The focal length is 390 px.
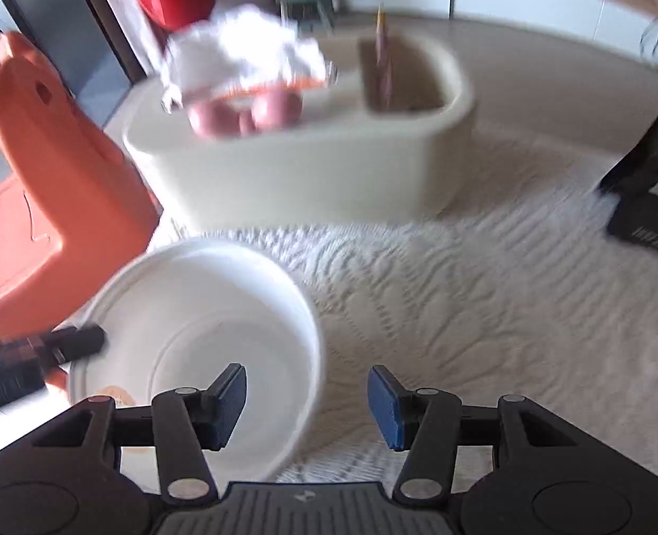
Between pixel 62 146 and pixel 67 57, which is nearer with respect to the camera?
pixel 62 146

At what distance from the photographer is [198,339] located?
168 millimetres

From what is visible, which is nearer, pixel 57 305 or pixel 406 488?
pixel 406 488

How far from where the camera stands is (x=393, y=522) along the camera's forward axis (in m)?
0.048

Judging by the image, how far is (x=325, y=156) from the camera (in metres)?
0.214

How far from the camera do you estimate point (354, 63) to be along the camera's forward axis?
0.765 ft

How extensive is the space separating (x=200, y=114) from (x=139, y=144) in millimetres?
52

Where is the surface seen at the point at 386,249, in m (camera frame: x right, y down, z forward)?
(0.042, -0.013, 0.286)

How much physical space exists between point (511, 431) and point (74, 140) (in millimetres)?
501

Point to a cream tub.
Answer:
(301, 166)

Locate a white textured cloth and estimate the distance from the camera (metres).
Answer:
(486, 304), 0.258 metres

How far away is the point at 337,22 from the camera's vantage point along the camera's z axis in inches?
46.05

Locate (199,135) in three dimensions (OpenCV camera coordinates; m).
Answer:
(-0.076, -0.080, 0.218)

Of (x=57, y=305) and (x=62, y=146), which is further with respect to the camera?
(x=57, y=305)

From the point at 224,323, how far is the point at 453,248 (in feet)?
0.594

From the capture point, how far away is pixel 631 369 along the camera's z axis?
0.716 ft

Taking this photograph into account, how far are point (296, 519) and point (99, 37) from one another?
4.514 feet

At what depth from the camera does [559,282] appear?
0.258 metres

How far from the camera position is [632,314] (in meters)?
0.237
